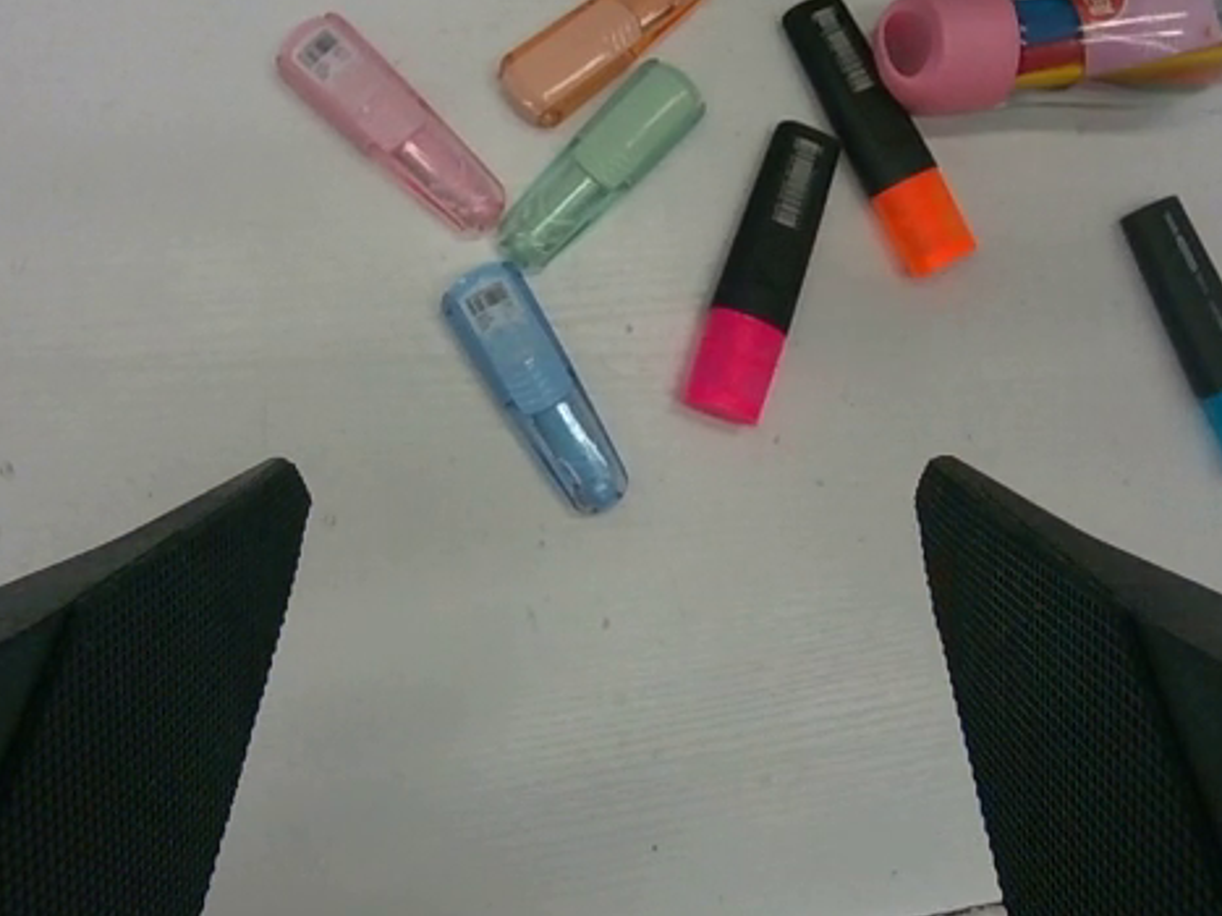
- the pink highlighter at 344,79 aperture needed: 25 mm
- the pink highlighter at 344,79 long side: 86 mm
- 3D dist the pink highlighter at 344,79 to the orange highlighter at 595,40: 81 mm
